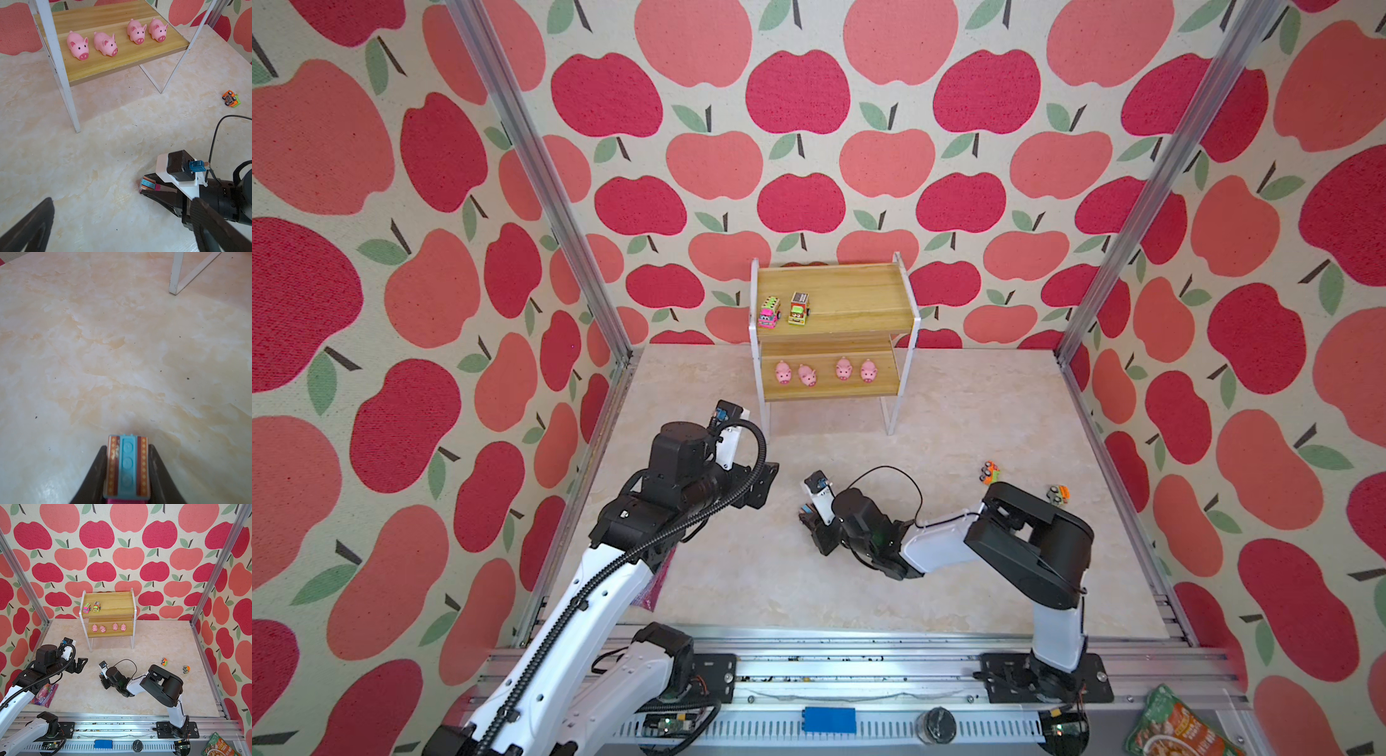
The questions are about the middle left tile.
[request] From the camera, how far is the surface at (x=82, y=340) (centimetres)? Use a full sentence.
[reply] Along the camera's viewing axis, the surface at (x=82, y=340) is 17.7 centimetres out.
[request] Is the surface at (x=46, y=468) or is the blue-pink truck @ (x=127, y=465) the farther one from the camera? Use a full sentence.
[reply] Between the surface at (x=46, y=468) and the blue-pink truck @ (x=127, y=465), the greater distance from the camera belongs to the surface at (x=46, y=468).
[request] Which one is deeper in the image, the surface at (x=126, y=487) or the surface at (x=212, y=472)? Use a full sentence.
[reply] As for the surface at (x=212, y=472) and the surface at (x=126, y=487), the farther away is the surface at (x=212, y=472).
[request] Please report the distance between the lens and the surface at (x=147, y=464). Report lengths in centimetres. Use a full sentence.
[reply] The distance between the lens and the surface at (x=147, y=464) is 8.0 centimetres.
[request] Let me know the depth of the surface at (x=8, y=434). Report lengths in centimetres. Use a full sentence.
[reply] The surface at (x=8, y=434) is at a depth of 13.0 centimetres.
